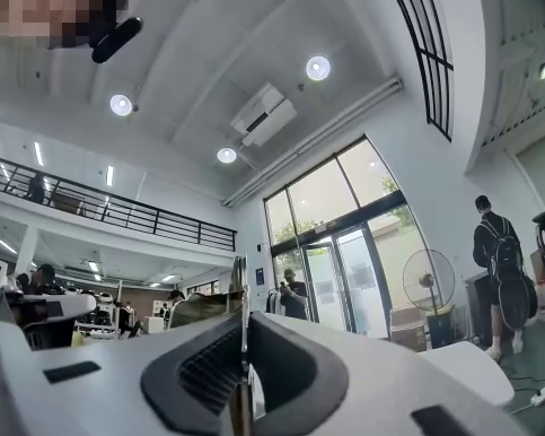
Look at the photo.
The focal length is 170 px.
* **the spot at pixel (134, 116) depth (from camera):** 3.67m
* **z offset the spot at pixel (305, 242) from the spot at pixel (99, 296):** 2.07m
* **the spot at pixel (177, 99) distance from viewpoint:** 3.73m
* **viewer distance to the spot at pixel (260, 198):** 5.46m
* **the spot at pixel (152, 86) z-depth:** 3.18m
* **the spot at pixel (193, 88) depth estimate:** 3.61m
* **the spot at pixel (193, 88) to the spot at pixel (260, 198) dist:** 3.74m
